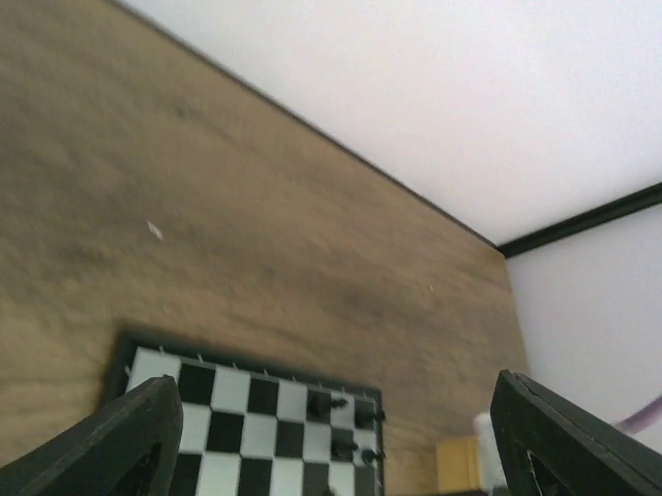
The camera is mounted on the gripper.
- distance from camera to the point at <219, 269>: 39 centimetres
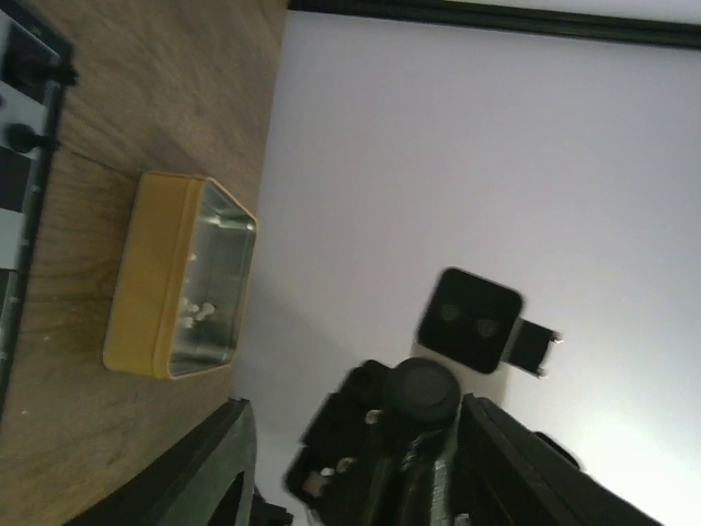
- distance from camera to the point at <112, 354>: 36 centimetres
